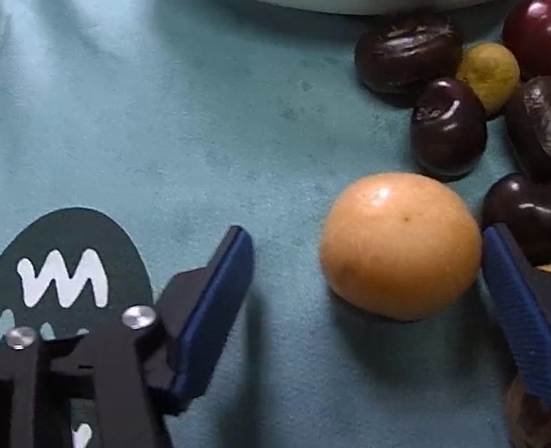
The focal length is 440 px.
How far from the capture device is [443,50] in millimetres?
132

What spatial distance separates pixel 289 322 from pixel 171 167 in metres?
0.071

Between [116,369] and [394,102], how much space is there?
132 mm

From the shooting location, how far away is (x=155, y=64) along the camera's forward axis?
0.586ft

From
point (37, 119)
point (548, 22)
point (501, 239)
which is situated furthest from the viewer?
point (37, 119)

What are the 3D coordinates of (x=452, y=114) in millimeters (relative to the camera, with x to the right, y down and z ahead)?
(55, -33, 125)

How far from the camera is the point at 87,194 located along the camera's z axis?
6.11 inches

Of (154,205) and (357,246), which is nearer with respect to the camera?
(357,246)

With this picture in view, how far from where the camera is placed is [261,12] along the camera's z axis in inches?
7.32

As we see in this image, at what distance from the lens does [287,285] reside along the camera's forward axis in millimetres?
134

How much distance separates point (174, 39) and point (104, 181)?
75 millimetres

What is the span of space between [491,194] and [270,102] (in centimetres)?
8.9

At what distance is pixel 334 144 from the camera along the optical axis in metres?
0.153

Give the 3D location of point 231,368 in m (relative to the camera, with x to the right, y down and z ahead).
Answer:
(-0.014, 0.043, 0.125)

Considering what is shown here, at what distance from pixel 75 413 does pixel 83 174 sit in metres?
0.089

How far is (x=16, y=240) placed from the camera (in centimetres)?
15.0

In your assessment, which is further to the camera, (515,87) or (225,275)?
(515,87)

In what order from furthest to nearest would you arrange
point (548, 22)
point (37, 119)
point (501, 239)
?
point (37, 119)
point (548, 22)
point (501, 239)

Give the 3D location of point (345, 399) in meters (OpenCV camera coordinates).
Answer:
(0.017, 0.051, 0.116)

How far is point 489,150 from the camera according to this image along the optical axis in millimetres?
141

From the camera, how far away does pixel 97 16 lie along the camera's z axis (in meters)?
0.198

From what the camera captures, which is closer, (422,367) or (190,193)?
(422,367)

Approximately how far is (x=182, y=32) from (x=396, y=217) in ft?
0.464
